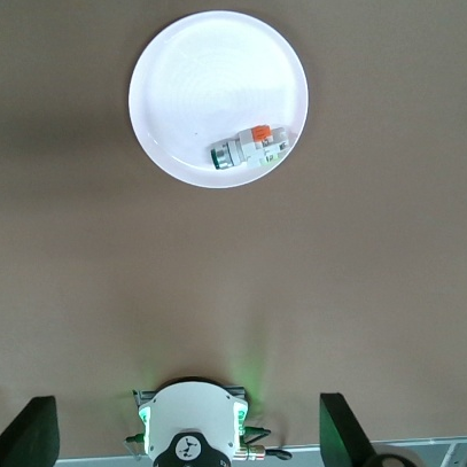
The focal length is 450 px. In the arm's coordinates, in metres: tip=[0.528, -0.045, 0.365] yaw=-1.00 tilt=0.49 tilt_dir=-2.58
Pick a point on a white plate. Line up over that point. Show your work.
White plate: pixel (219, 75)
Spot straight below the gripper: (204, 98)
Offset right in the image ≈ 0.017 m
Offset up in the image ≈ 0.024 m
Image right, in the arm's axes = (cos(yaw), sin(yaw)) = (cos(-1.00), sin(-1.00)) = (0.540, -0.841)
Image up, in the arm's axes = (-sin(yaw), cos(yaw)) = (0.841, 0.540)
Move = offset right * image right + offset up * image up = 0.017 * (0.540, -0.841) + 0.024 * (0.841, 0.540) = (0.029, -0.001) m
Goal = tip + move = (0.528, -0.045) + (0.029, -0.001) = (0.557, -0.046) m
Distance to move = sqrt(0.029^2 + (-0.001)^2) = 0.029 m
Lined up to begin with (within 0.02 m)? 0.029 >= 0.02, so no
